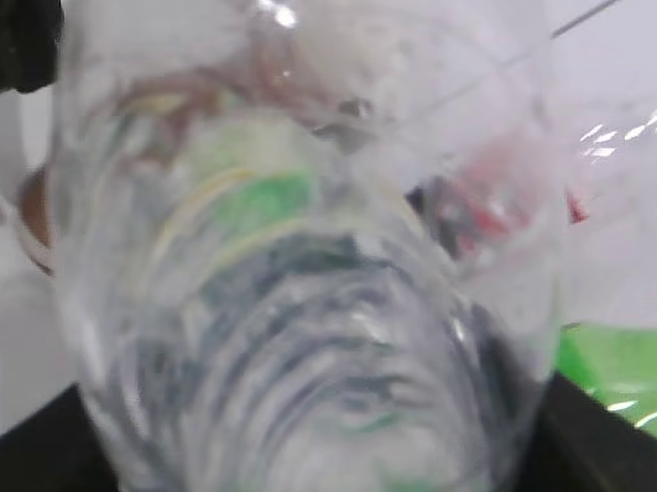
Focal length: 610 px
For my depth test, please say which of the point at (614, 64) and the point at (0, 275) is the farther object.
The farther one is the point at (614, 64).
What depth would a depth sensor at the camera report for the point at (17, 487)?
Roughly 0.067 meters.
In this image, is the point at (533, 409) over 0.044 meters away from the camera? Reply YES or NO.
YES
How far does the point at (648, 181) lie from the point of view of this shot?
Approximately 0.347 meters.
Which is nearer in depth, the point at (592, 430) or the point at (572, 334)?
I'd say the point at (592, 430).
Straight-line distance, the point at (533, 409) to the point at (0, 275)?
~0.210 meters
